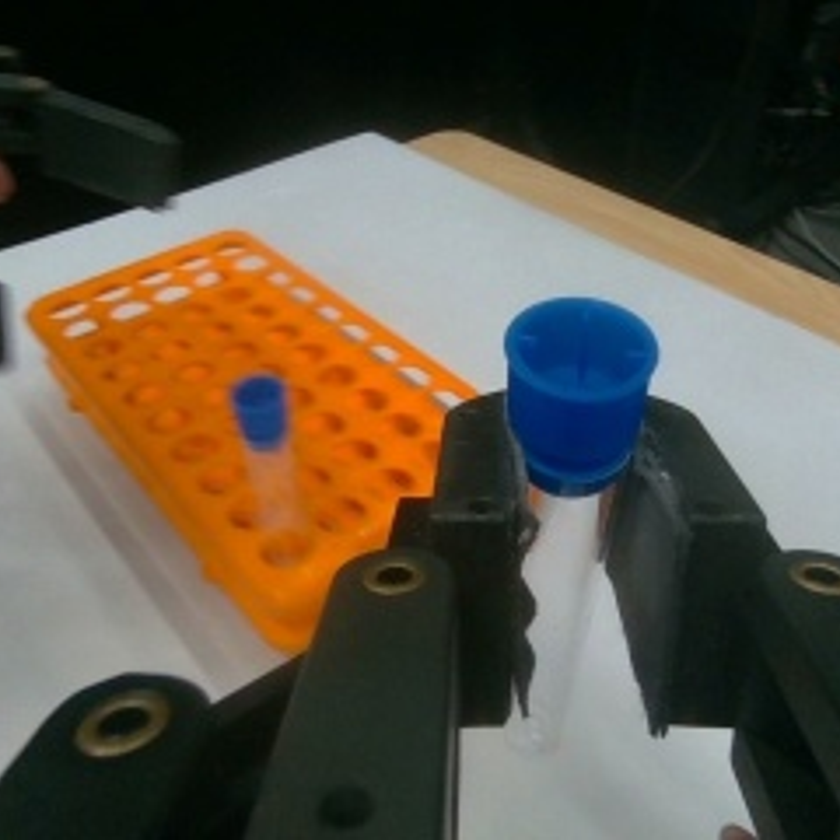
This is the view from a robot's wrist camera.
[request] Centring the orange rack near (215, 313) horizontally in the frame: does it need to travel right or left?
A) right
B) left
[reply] A) right
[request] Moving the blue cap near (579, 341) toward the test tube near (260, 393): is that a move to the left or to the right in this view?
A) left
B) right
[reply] A) left
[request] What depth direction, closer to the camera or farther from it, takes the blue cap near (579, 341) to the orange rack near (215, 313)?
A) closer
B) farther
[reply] B) farther
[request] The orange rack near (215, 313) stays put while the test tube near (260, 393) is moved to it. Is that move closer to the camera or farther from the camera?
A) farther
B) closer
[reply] A) farther
